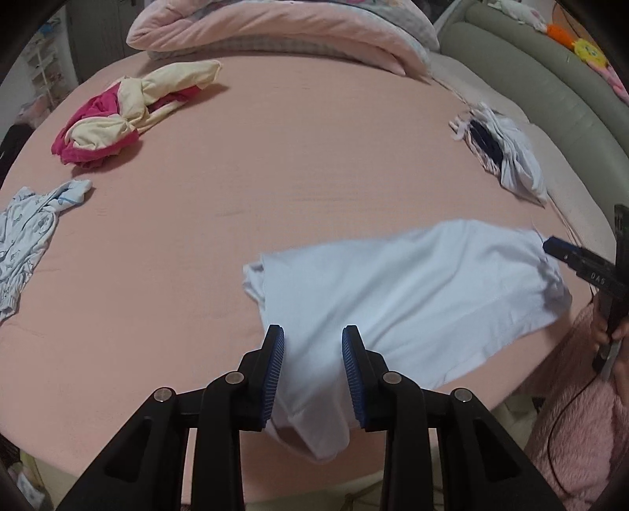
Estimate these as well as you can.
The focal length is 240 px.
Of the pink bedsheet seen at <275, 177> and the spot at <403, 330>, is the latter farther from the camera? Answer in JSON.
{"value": false}
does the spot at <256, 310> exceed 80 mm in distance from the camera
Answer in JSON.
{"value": true}
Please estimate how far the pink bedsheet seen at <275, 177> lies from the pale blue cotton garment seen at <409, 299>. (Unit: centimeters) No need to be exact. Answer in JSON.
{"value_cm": 19}
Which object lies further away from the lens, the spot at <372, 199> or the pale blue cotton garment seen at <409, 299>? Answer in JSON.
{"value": "spot at <372, 199>"}
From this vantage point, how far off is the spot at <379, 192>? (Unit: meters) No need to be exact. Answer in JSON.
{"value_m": 0.27}
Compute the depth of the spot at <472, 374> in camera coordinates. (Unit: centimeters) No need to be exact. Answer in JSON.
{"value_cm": 19}
